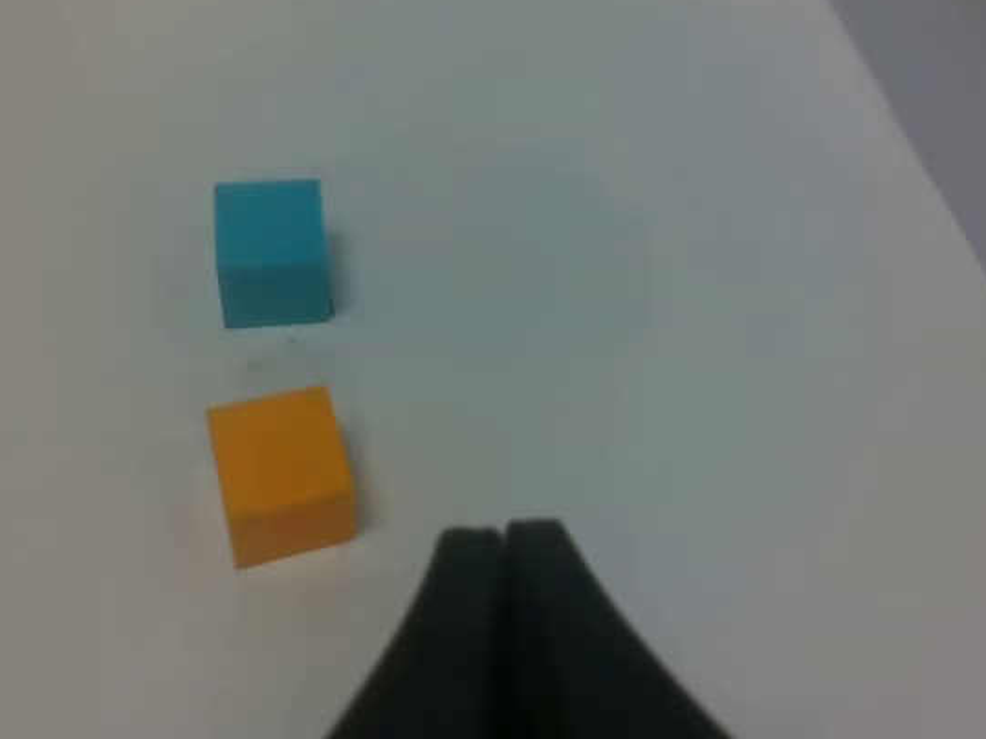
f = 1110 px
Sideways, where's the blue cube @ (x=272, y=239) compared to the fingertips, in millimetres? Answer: 62 mm left
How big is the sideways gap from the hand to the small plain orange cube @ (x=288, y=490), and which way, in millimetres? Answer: 49 mm left
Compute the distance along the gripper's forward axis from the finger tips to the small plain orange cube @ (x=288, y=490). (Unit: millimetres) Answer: 203 mm
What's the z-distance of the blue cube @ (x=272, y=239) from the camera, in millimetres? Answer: 416 mm
